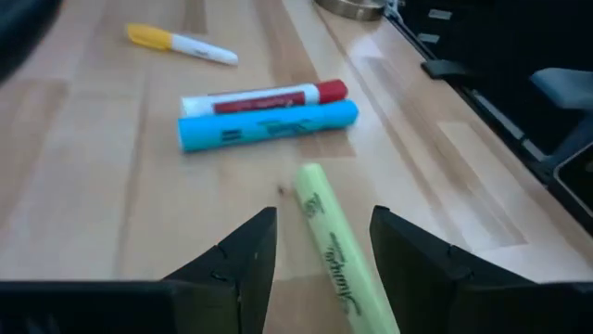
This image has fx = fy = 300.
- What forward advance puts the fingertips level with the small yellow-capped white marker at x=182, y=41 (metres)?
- ~0.154 m
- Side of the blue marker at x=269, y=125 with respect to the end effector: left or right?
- Left
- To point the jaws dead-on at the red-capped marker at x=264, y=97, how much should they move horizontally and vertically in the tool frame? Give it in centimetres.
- 3.2 cm to the left; 3.3 cm up
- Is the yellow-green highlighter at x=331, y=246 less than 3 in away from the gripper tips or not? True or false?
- True
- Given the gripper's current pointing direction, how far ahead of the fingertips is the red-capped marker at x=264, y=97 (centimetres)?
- ~9.9 cm
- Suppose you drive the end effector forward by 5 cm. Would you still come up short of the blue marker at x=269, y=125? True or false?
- True
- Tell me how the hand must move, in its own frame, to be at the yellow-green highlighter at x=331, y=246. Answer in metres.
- 0.004 m to the right; 0.022 m down; 0.017 m forward
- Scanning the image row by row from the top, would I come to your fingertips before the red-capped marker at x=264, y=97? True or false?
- False
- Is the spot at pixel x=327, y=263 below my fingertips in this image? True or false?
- True
